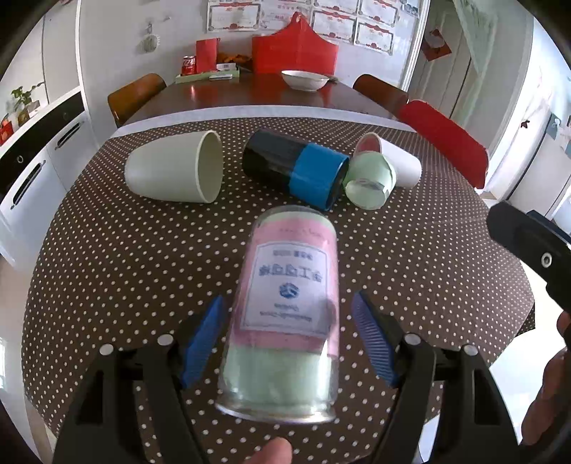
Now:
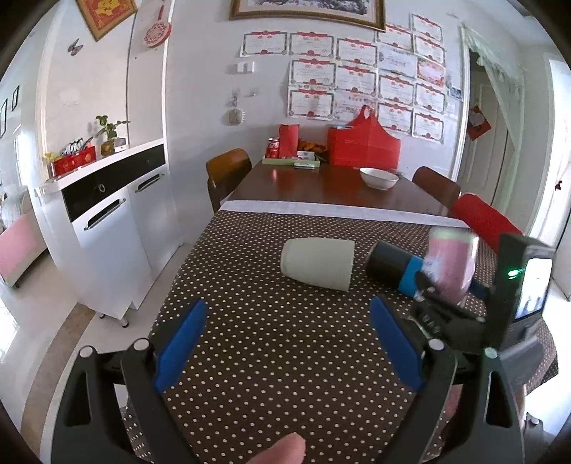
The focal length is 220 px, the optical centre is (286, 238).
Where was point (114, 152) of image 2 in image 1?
[29, 118]
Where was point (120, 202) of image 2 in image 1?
[40, 165]
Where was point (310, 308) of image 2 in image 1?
[160, 232]
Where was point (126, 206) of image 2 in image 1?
[47, 167]
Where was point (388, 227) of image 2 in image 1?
[302, 123]
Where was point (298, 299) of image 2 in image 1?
[149, 222]
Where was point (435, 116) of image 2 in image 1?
[383, 27]
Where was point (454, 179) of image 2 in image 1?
[404, 90]
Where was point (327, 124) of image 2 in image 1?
[252, 34]
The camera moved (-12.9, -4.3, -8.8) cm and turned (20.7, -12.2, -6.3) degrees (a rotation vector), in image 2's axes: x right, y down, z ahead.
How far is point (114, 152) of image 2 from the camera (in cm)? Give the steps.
In image 1: (29, 118)
Lens distortion: too large to triangulate
Depth ≈ 82.8 cm
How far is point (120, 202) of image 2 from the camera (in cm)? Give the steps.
In image 1: (40, 165)
Lens distortion: too large to triangulate
Depth ≈ 91.6 cm
